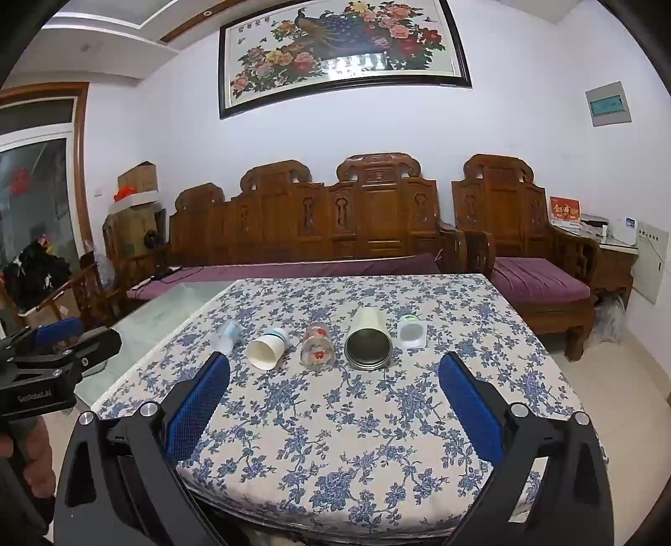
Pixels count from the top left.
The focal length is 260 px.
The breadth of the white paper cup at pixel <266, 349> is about 0.06 m.
